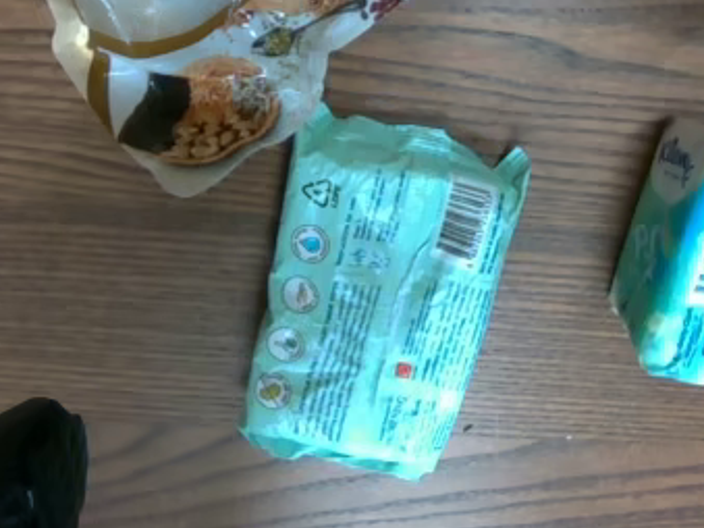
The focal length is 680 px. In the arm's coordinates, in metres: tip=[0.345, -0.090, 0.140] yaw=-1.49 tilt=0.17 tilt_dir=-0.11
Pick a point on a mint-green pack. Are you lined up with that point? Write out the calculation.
Mint-green pack: pixel (401, 210)
Where the gripper would land: (386, 194)
Offset right in the image ≈ 0.005 m
Offset up in the image ≈ -0.005 m
Image right, in the arm's axes = (cos(yaw), sin(yaw)) = (cos(-1.49), sin(-1.49)) = (0.081, -0.997)
Image up, in the arm's axes = (-sin(yaw), cos(yaw)) = (0.997, 0.081)
Move = offset right · image right + offset up · image up = 0.005 · (0.081, -0.997) + (-0.005) · (0.997, 0.081) = (-0.005, -0.005) m
New position = tip + move = (0.345, -0.090) + (-0.005, -0.005) = (0.340, -0.095) m
Length of the move = √((-0.005)² + (-0.005)²) = 0.007 m
Lined up (within 0.02 m)? 0.007 < 0.02, so yes
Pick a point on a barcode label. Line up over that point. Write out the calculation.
Barcode label: pixel (474, 200)
Where the gripper would land: (386, 194)
Offset right in the image ≈ 0.028 m
Offset up in the image ≈ -0.002 m
Image right, in the arm's axes = (cos(yaw), sin(yaw)) = (cos(-1.49), sin(-1.49)) = (0.081, -0.997)
Image up, in the arm's axes = (-sin(yaw), cos(yaw)) = (0.997, 0.081)
Move = offset right · image right + offset up · image up = 0.028 · (0.081, -0.997) + (-0.002) · (0.997, 0.081) = (0.000, -0.028) m
New position = tip + move = (0.345, -0.090) + (0.000, -0.028) = (0.345, -0.118) m
Length of the move = √(0.000² + (-0.028)²) = 0.028 m
Lined up to begin with (within 0.02 m)? 0.028 ≥ 0.02, so no
